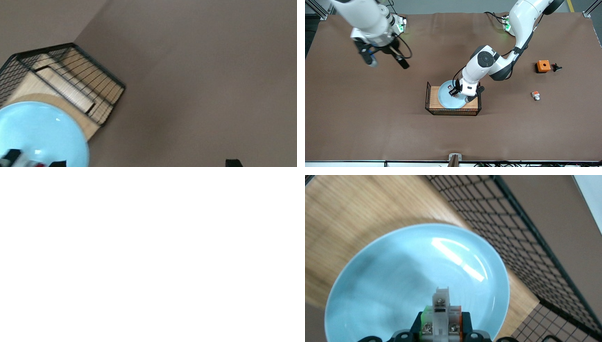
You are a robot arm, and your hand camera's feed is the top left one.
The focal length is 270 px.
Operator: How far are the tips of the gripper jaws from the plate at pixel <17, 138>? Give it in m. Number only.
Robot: 0.391
